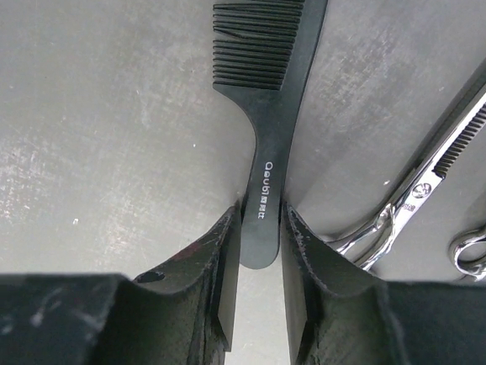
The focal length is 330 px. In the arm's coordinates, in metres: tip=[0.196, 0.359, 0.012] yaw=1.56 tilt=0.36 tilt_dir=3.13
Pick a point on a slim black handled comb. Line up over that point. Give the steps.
Slim black handled comb: at (267, 16)
Going straight down, the gripper lands at: (260, 210)
Error right in the picture ≈ 0.002 m
Error up in the picture ≈ 0.081 m
Picture right, in the arm's axes = (cos(yaw), sin(yaw)) = (cos(1.56), sin(1.56)) = (0.011, 1.000)
Picture up, in the arm's axes = (-sin(yaw), cos(yaw)) = (-1.000, 0.011)
Move = error right * picture right + error up * picture up = 0.002 * (0.011, 1.000) + 0.081 * (-1.000, 0.011) = (-0.081, 0.003) m
New position = tip + move = (0.196, 0.359) + (-0.081, 0.003) = (0.115, 0.362) m
Distance to move = sqrt((-0.081)^2 + 0.003^2) = 0.081 m
Lined up to begin with (within 0.02 m)? 0.081 >= 0.02, so no
